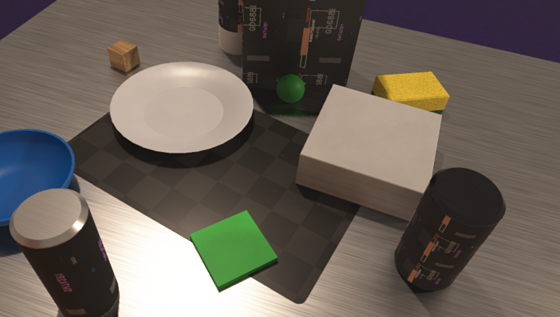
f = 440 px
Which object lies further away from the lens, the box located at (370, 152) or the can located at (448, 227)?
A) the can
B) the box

B) the box

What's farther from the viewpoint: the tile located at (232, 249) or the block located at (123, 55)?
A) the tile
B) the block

B) the block

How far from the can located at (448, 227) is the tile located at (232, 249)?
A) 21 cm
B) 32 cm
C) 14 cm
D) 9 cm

A) 21 cm

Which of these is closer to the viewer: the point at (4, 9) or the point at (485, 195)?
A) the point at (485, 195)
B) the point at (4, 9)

A) the point at (485, 195)

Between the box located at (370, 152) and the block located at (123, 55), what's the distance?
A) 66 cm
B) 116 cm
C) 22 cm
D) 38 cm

D) 38 cm

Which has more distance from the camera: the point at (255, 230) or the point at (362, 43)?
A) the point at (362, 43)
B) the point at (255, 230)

A) the point at (362, 43)

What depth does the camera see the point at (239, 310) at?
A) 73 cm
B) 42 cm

B) 42 cm

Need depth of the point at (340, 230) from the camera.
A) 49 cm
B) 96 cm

A) 49 cm

